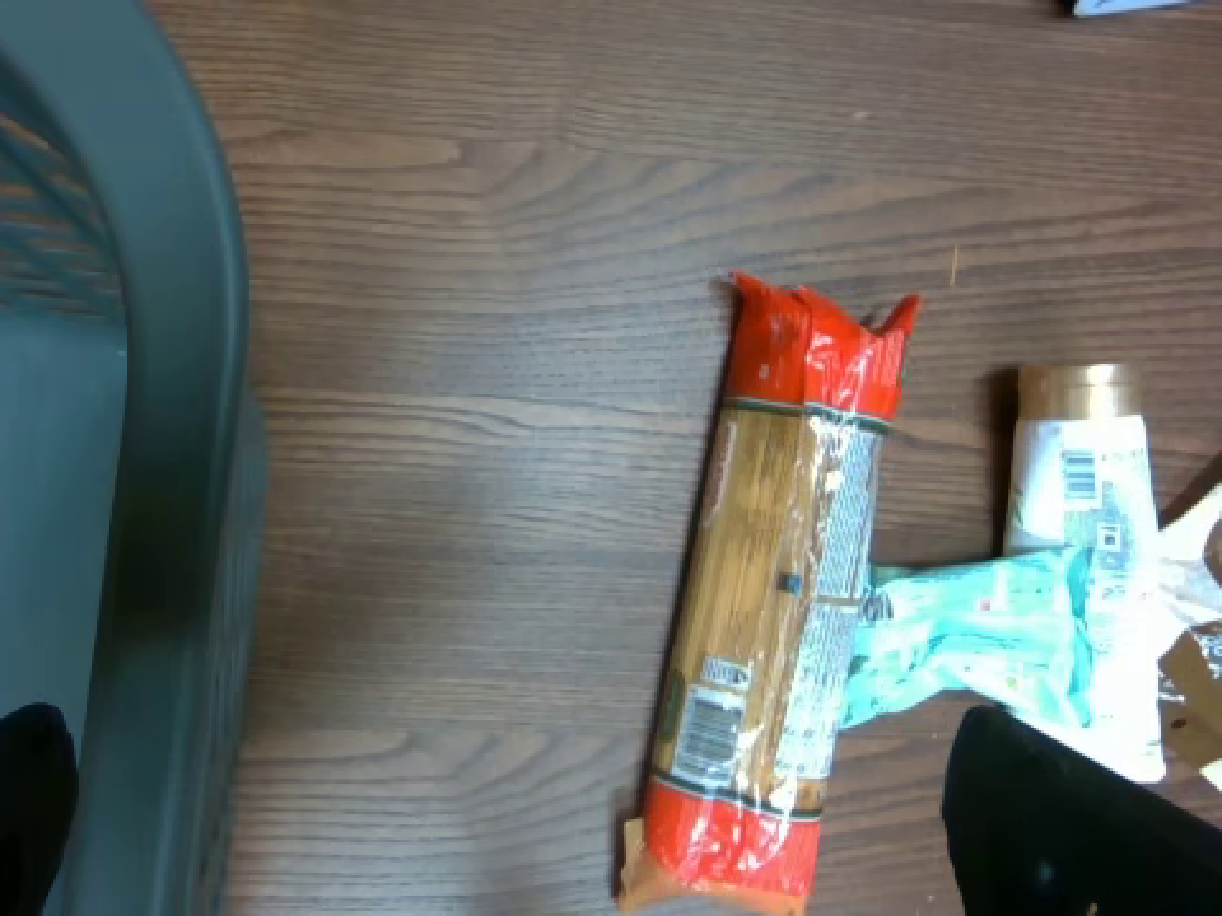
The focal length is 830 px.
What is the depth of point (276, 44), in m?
0.39
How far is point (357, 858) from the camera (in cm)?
39.7
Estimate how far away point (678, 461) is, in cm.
40.6
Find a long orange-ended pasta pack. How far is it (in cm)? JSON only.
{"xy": [724, 838], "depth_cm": 37.6}
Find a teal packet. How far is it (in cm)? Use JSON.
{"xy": [971, 627], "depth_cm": 38.8}
